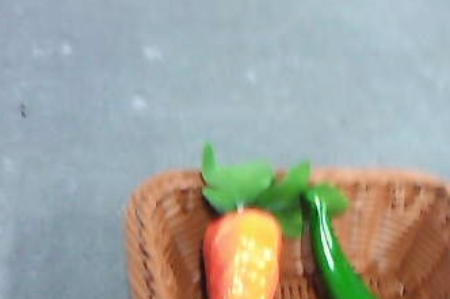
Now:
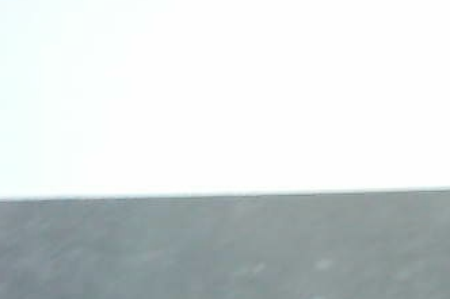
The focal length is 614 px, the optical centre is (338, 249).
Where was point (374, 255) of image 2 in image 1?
[218, 47]
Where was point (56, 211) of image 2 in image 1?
out of view
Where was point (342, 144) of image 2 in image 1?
out of view
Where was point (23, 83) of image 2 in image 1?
out of view
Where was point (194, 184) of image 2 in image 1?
out of view
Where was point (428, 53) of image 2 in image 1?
out of view
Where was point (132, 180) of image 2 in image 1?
out of view
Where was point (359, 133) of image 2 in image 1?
out of view
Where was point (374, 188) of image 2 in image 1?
out of view
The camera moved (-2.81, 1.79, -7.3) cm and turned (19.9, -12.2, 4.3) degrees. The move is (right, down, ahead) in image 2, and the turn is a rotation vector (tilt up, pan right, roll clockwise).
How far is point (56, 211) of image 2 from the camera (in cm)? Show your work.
In image 1: out of view, so can't triangulate
Depth ≈ 72.3 cm
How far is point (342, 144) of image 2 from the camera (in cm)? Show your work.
In image 1: out of view, so can't triangulate
Depth ≈ 79.0 cm
